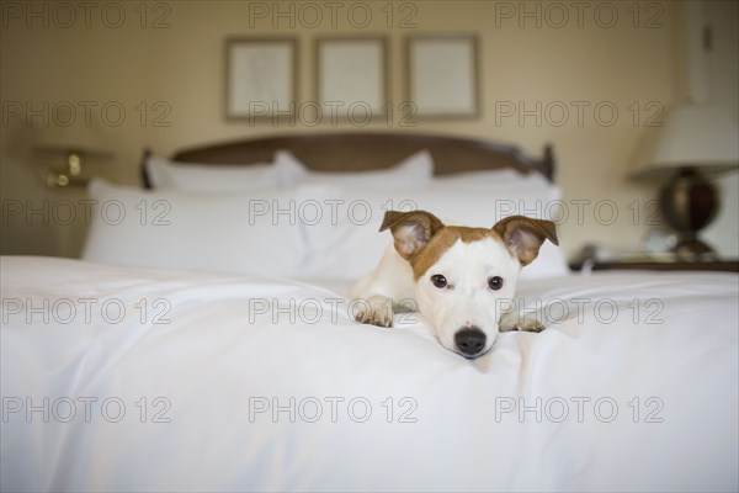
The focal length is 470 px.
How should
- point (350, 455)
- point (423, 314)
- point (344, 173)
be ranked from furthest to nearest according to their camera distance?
1. point (344, 173)
2. point (423, 314)
3. point (350, 455)

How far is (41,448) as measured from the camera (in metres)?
0.85

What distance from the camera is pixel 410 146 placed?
3.28 m

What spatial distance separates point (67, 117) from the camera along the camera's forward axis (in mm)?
3271

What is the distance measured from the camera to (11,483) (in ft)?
2.78

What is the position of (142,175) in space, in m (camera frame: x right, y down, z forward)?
(-1.61, -0.50, 3.30)

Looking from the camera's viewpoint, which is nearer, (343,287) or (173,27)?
(343,287)

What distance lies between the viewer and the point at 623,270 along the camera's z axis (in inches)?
109

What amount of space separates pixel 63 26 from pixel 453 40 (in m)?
2.86

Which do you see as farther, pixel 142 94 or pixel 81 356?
pixel 142 94

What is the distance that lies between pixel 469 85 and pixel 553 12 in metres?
0.80

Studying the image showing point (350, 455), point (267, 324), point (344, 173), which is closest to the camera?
point (350, 455)

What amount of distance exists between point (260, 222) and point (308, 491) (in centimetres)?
156

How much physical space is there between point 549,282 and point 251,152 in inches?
90.7

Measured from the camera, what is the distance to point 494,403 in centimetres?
77

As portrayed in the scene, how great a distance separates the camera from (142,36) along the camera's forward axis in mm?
3514

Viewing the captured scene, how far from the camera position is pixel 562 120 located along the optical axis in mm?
3457

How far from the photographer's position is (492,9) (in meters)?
3.40

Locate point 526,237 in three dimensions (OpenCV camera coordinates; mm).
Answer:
(454, -27, 1351)

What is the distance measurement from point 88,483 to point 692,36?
13.5 ft

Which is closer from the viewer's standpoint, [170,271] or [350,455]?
[350,455]

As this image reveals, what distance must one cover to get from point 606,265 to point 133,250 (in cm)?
265

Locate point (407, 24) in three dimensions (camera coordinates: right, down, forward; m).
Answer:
(0.27, -1.63, 3.41)
